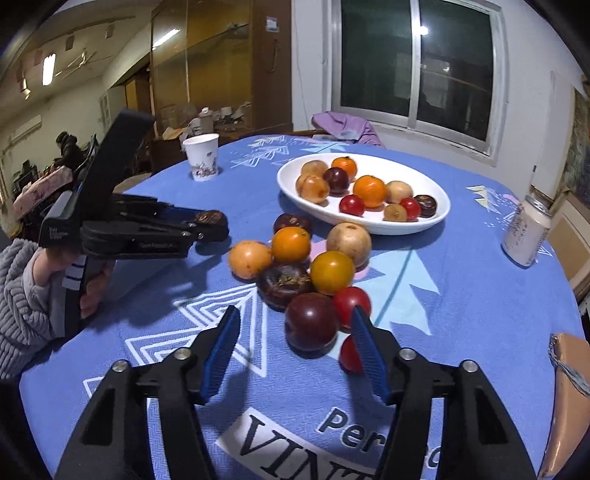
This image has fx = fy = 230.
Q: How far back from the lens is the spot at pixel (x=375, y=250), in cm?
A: 23.8
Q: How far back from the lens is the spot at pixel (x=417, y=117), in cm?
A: 111.4
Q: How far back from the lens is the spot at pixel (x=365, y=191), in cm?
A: 27.3
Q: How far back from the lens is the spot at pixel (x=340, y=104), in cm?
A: 135.0
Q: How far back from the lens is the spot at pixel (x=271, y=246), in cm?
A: 21.0
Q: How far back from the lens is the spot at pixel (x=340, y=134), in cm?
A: 107.2
